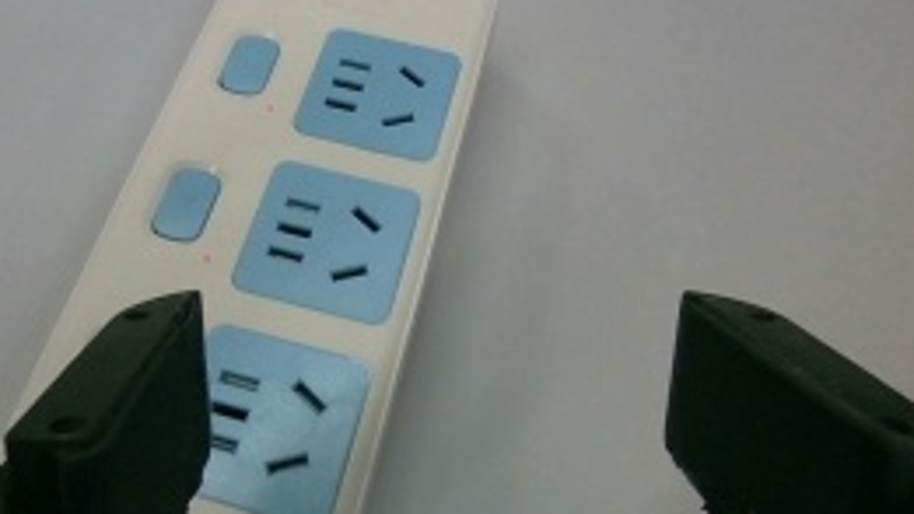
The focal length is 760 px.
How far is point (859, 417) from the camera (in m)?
0.070
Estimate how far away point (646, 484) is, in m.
0.173
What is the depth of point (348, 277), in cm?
16.2
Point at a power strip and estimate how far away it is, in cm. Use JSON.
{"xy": [281, 194], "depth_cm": 16.9}
